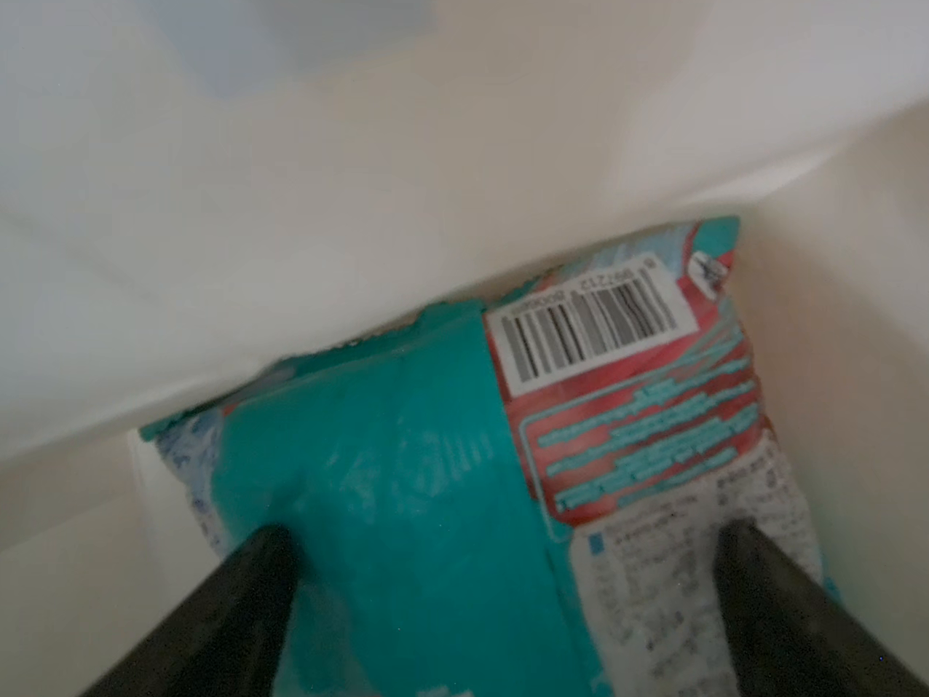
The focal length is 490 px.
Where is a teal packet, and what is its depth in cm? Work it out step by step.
Pixel: (505, 463)
Edges: (294, 607), (776, 443)
Size in pixels = sqrt((776 - 294)^2 + (607 - 443)^2) = 509 px
True size ≈ 9.5 cm
Depth = focal length * true size / size in pixels = 490 * 9.5 / 509 = 9.1 cm
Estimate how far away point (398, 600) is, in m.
0.09
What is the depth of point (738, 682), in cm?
8.7
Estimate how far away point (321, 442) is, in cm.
8.9
